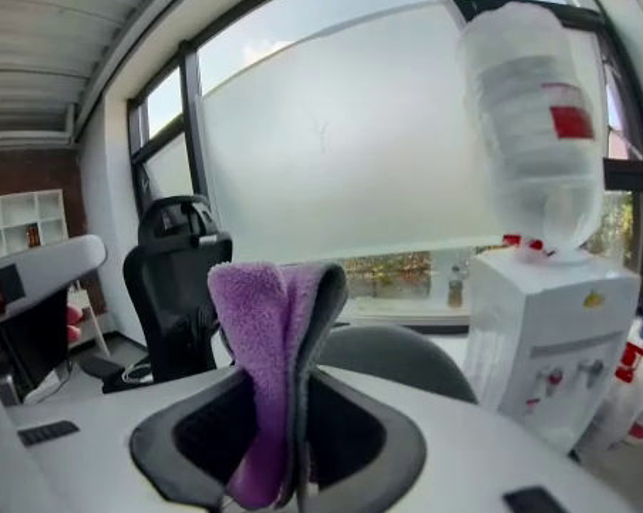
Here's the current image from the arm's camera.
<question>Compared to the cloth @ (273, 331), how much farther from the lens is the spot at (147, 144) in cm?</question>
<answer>Relative to the cloth @ (273, 331), the spot at (147, 144) is further back by 125.0 cm.</answer>
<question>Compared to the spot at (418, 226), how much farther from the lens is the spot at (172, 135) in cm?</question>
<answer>Relative to the spot at (418, 226), the spot at (172, 135) is further back by 33.0 cm.</answer>
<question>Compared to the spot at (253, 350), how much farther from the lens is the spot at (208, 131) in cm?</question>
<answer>Relative to the spot at (253, 350), the spot at (208, 131) is further back by 109.6 cm.</answer>
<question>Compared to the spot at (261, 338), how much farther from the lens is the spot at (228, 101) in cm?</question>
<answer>Relative to the spot at (261, 338), the spot at (228, 101) is further back by 100.0 cm.</answer>
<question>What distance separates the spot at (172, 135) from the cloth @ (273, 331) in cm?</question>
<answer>Between the spot at (172, 135) and the cloth @ (273, 331), the distance is 184.9 cm.</answer>
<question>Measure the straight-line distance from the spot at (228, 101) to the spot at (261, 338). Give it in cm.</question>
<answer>The distance separating the spot at (228, 101) and the spot at (261, 338) is roughly 151.4 cm.</answer>
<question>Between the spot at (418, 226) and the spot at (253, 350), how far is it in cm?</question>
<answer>The spot at (253, 350) and the spot at (418, 226) are 97.2 cm apart.</answer>
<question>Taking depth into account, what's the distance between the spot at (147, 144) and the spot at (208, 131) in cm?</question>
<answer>The spot at (147, 144) and the spot at (208, 131) sit about 74.3 cm from each other.</answer>
